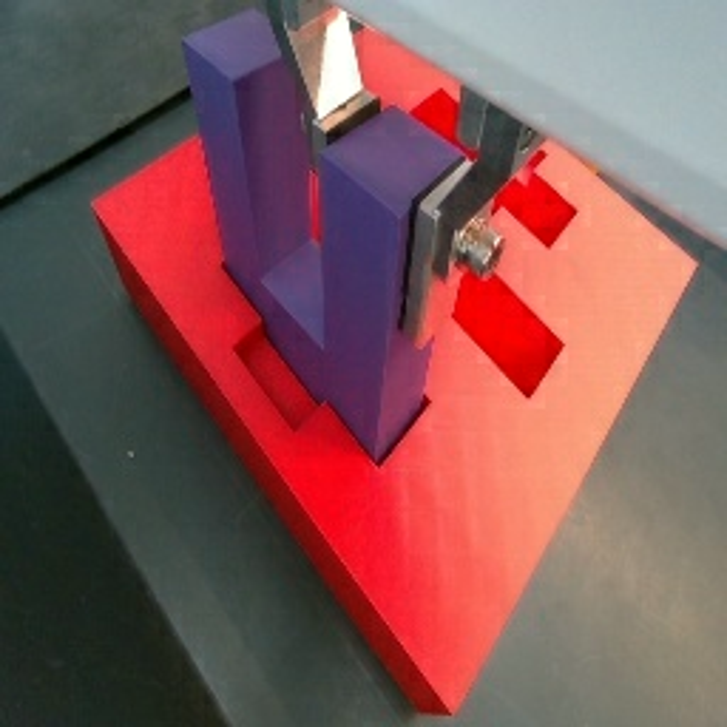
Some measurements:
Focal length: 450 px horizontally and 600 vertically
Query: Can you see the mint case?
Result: nope
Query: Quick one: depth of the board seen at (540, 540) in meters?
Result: 0.17 metres
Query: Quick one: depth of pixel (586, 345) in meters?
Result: 0.21 metres
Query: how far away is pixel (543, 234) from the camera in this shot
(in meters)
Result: 0.28 metres
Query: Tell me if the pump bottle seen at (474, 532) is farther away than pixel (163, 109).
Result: pump bottle not visible
